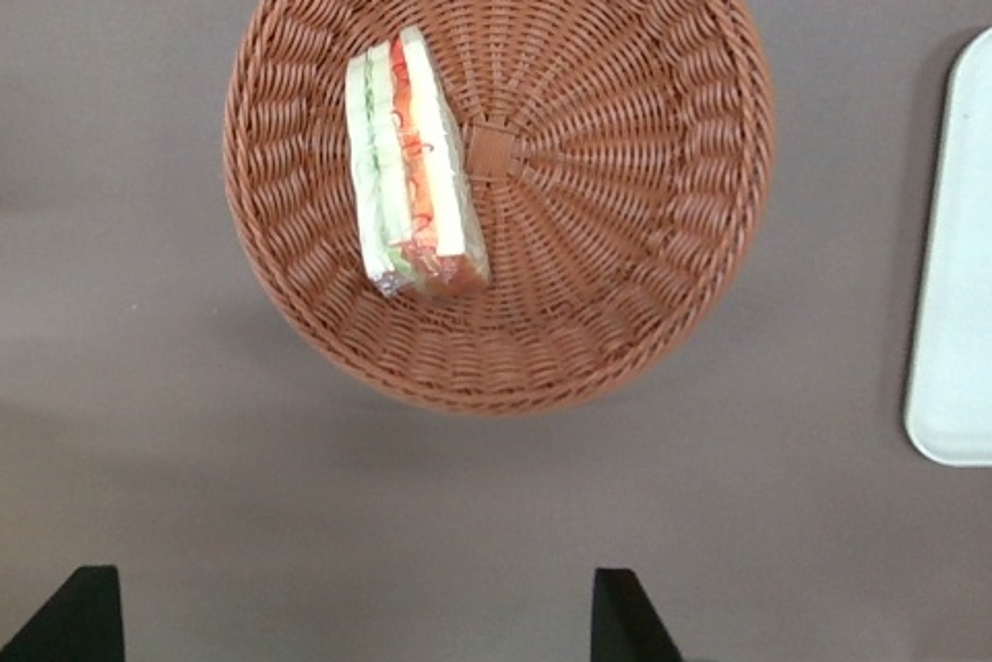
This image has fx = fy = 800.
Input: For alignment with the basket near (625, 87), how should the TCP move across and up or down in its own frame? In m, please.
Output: 0.128 m to the right / 0.135 m up
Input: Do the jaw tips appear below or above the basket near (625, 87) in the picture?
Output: below
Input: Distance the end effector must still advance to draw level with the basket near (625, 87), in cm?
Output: 31.2 cm
